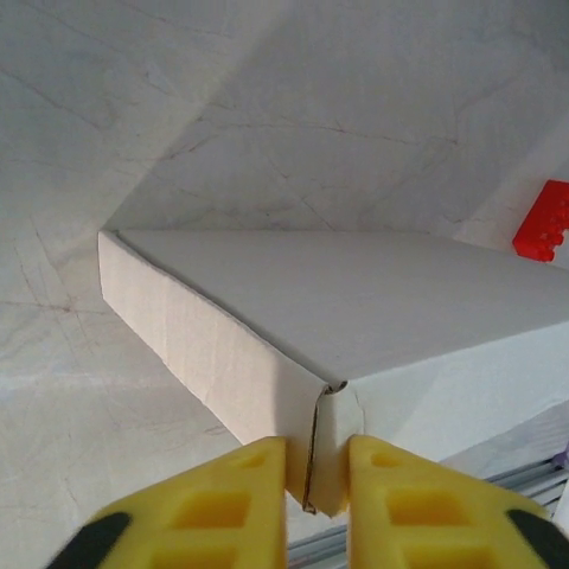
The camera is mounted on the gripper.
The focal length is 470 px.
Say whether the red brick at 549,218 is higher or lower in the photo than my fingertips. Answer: higher
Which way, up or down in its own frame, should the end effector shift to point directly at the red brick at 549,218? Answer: down
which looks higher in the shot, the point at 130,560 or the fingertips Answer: the fingertips
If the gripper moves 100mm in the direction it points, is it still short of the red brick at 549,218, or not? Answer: yes
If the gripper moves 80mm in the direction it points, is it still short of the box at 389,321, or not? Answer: no
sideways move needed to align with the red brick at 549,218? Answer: right 189mm
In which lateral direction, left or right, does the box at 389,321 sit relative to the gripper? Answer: right
